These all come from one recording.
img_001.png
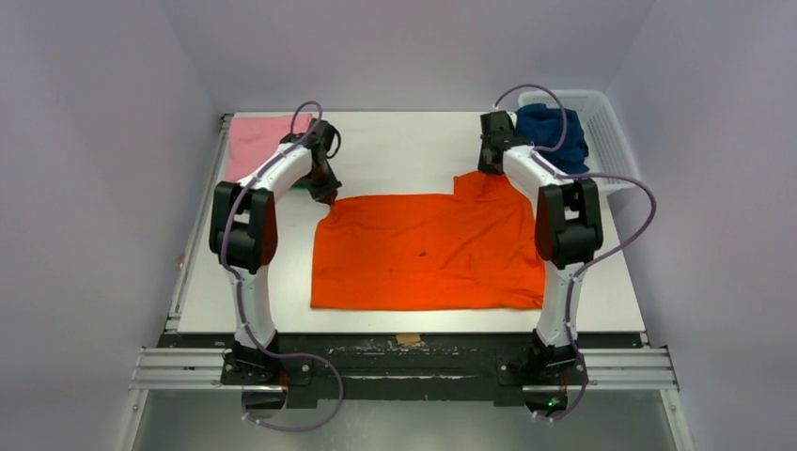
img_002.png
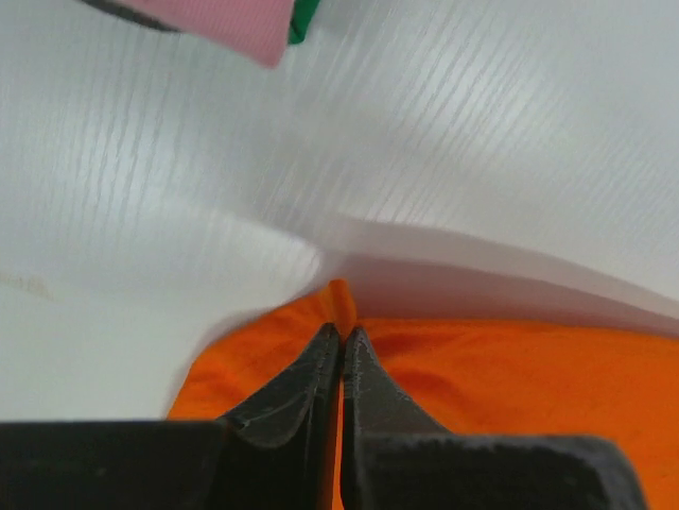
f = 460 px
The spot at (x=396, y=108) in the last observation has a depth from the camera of 6 inches.
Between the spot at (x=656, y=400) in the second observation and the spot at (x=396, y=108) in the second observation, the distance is 8 inches.
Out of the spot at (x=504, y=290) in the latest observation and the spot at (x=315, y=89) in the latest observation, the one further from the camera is the spot at (x=504, y=290) in the latest observation.
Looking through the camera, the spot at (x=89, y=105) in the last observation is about 6 inches away.
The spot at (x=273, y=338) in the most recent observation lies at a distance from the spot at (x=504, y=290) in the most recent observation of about 4 inches.
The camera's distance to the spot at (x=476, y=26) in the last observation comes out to 5 inches.
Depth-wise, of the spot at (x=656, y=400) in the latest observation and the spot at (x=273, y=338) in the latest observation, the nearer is the spot at (x=273, y=338) in the latest observation.
